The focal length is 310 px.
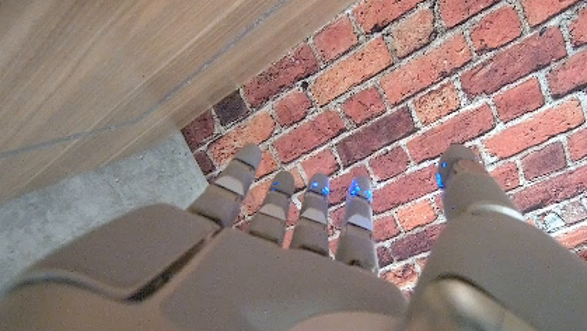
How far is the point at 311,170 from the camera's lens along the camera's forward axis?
0.76 metres

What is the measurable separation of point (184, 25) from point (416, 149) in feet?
1.66

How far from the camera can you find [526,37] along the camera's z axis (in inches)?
20.73

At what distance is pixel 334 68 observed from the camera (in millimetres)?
665

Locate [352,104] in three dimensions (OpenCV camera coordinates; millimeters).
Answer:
(133, -123, 675)

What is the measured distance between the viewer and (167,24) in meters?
0.32

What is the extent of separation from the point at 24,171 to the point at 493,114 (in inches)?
30.85

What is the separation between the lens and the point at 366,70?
643mm

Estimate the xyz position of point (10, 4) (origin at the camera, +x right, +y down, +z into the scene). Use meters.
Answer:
(-0.155, -0.082, 0.204)

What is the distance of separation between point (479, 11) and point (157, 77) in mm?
550

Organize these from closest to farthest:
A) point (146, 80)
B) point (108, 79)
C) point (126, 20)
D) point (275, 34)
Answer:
1. point (126, 20)
2. point (108, 79)
3. point (146, 80)
4. point (275, 34)

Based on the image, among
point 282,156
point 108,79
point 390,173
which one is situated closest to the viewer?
point 108,79

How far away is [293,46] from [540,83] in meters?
0.49

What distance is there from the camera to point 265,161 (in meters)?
0.80

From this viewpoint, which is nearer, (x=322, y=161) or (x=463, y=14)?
(x=463, y=14)

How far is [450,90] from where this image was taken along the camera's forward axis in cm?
59.7

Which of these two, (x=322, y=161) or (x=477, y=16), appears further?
(x=322, y=161)

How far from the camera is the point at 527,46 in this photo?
0.53m

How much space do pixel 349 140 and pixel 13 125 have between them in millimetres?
535

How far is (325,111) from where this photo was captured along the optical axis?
2.302 feet

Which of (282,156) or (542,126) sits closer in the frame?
(542,126)

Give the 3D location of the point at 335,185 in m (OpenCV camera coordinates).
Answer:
(0.107, 0.046, 0.752)

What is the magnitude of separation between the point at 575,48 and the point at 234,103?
70.2 centimetres
